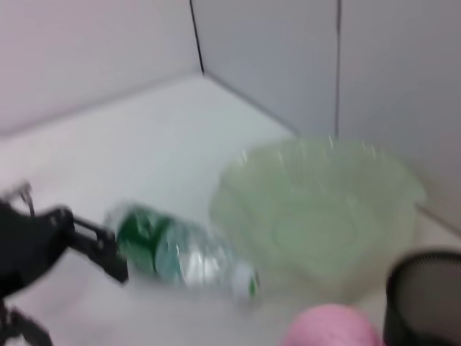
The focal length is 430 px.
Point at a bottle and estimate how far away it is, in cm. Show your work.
Pixel: (170, 248)
Edge pixels: (171, 283), (192, 224)
Apparent size = √((192 - 171)² + (283 - 224)²) = 63 px
Physical size ≈ 6.2 cm
Depth = focal length · physical size / apparent size = 430 · 6.2 / 63 = 42.3 cm
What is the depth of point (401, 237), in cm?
44.7
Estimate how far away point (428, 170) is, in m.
0.46
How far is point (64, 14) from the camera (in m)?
0.71
